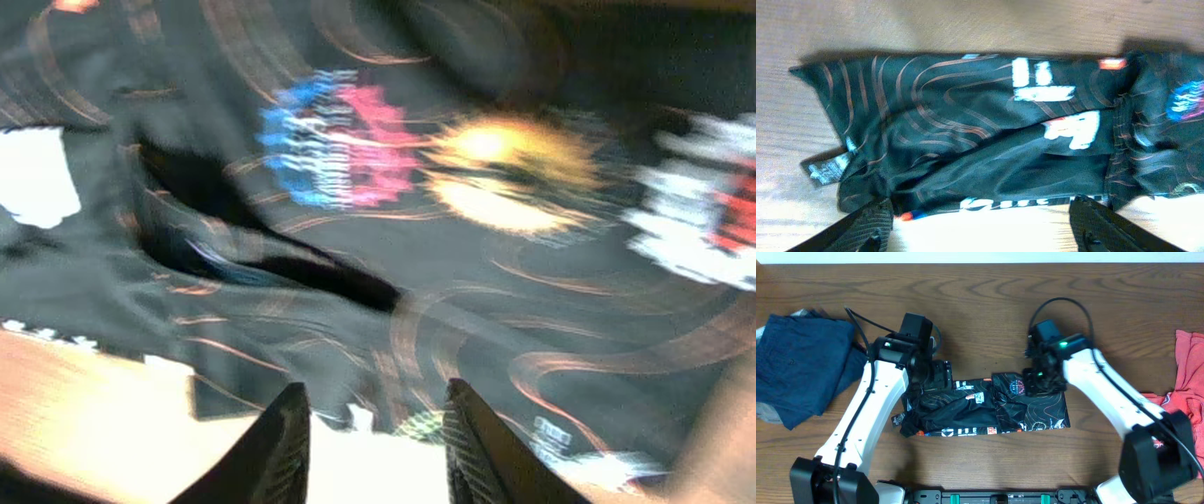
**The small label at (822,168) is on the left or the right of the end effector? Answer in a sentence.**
To center on the small label at (822,168), the arm must translate left.

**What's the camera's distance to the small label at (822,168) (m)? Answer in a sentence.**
From the viewpoint of this photo, the small label at (822,168) is 0.208 meters away.

